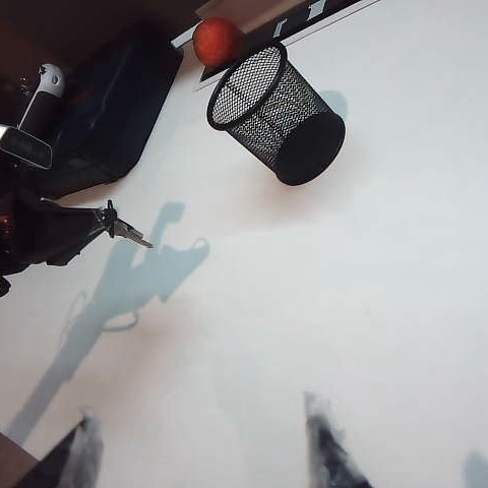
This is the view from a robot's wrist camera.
Query: sideways offset the black basket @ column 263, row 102 vs gripper
Result: 1.7 cm right
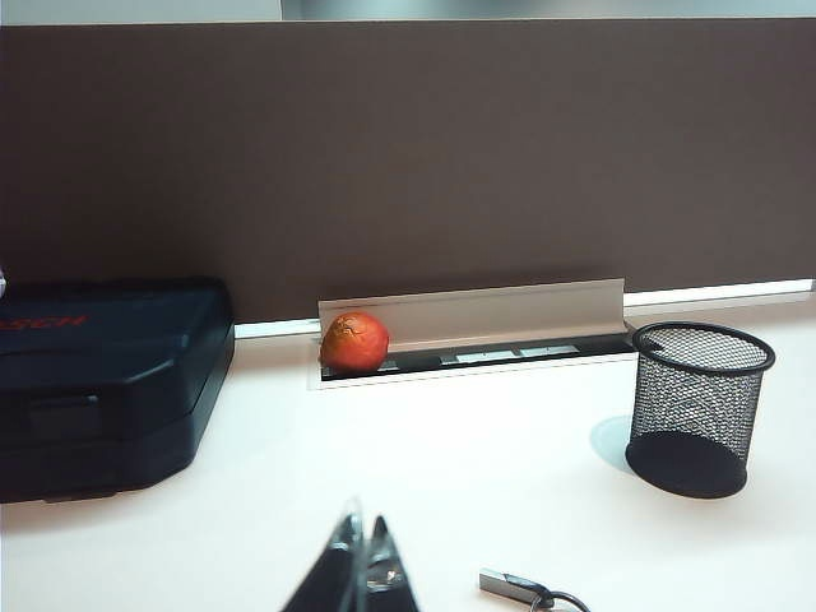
Query: sideways offset the black basket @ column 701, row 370 vs gripper
Result: 18.8 cm right
